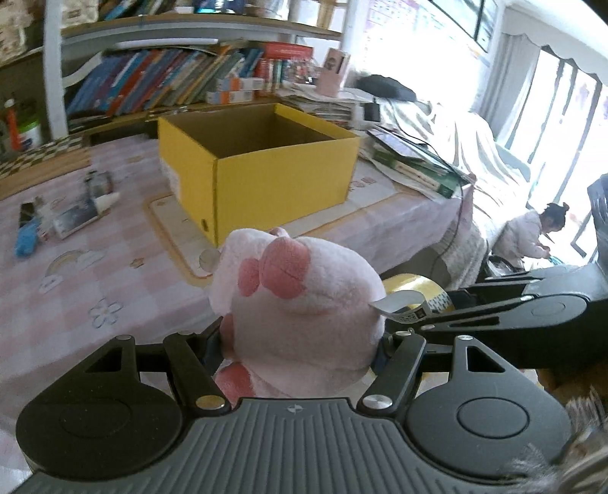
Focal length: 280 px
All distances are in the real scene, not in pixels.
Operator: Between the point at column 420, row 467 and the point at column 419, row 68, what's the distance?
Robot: 223.4 centimetres
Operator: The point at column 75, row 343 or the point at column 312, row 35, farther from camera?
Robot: the point at column 312, row 35
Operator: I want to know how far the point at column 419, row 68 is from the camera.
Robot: 157.9 centimetres
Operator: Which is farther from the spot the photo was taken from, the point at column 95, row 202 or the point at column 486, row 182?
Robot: the point at column 486, row 182
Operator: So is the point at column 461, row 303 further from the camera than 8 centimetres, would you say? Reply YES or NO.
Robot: YES
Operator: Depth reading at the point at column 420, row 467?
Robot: 3.7 centimetres
